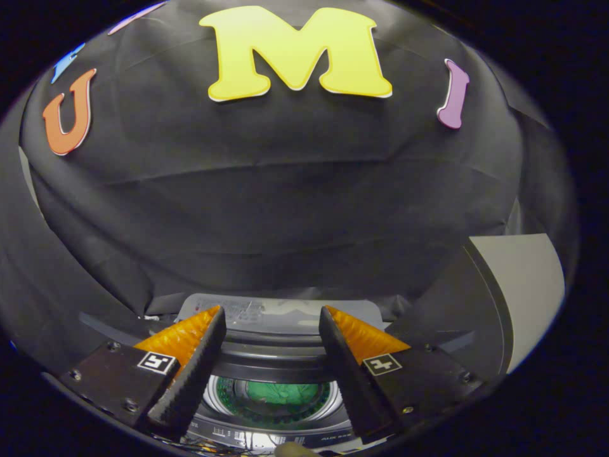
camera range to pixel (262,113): 32.8cm.
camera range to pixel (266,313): 28.4cm.
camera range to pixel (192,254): 58.0cm.
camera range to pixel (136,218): 44.3cm.
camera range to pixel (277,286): 76.6cm.
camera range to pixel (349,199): 50.0cm.
